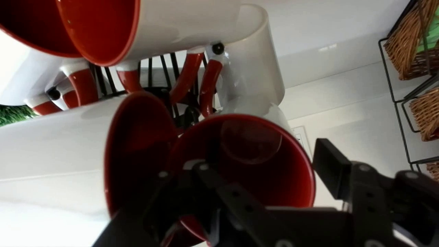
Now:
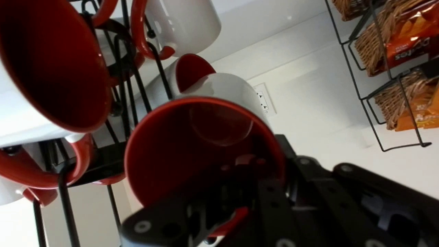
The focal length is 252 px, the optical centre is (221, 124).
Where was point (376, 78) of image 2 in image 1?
[430, 144]
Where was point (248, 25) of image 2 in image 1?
[297, 69]
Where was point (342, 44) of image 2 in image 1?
[395, 102]
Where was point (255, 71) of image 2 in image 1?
[296, 112]
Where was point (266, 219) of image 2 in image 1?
on the gripper
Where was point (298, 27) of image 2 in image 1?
[347, 74]
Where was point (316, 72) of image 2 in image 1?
[361, 123]
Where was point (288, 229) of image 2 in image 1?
on the gripper
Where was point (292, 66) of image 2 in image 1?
[335, 113]
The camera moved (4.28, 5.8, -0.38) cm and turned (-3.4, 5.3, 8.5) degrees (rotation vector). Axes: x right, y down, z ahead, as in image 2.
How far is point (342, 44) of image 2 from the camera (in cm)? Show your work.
Same point in image 1: (395, 102)
Lens distortion: small
Corrected for the turn = (395, 102) rotated by (3.4, -5.3, -8.5) degrees = (358, 66)
Shift in y = 66 − 44 = 22 px
Pixels from centre = 66 − 124 = -58 px
Depth = (focal length × move down − pixels from centre × move ahead) ÷ shift = (252 × 5.8 − (-58) × (-0.38)) ÷ 22 = (1461.6 − 22.04) ÷ 22 = 1439.56 ÷ 22 = 65.4 cm
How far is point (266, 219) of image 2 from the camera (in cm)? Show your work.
Same point in image 1: it moves with the camera, so can't triangulate
Depth ≈ 8.0 cm
